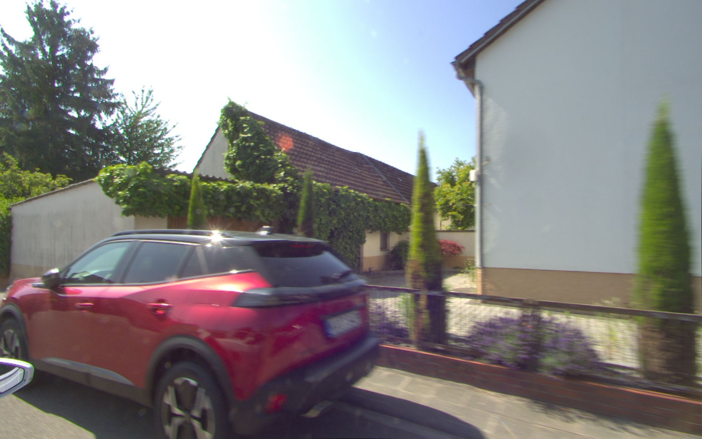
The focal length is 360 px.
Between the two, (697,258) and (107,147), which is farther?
(107,147)

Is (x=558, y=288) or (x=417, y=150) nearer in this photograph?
(x=417, y=150)

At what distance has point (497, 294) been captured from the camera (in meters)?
7.40

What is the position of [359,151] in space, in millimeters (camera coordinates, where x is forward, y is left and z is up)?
(18587, -443, 3706)

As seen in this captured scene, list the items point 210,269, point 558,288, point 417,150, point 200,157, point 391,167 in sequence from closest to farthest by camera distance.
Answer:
point 210,269, point 417,150, point 558,288, point 200,157, point 391,167

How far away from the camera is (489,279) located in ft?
24.6

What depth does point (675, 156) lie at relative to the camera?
2.97 m

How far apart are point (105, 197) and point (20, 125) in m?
24.2

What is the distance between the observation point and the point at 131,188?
21.4 feet

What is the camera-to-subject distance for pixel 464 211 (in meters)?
15.8

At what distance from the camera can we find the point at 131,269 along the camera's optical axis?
2.97 metres

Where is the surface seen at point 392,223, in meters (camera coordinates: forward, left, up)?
(14.68, -1.67, 0.09)

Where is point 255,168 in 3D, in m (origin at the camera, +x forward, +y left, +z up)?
(10.56, 2.82, 1.64)

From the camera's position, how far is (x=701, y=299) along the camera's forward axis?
2.88 meters

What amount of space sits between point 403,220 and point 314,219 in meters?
10.7

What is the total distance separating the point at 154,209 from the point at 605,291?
837 cm

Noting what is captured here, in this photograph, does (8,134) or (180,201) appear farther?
(8,134)

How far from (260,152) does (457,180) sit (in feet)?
32.0

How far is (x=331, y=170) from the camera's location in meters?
13.1

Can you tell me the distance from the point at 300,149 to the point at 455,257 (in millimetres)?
8076

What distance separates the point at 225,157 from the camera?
11.9 m

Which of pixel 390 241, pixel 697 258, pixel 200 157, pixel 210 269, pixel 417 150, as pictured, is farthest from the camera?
pixel 390 241

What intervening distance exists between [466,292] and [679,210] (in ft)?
20.5
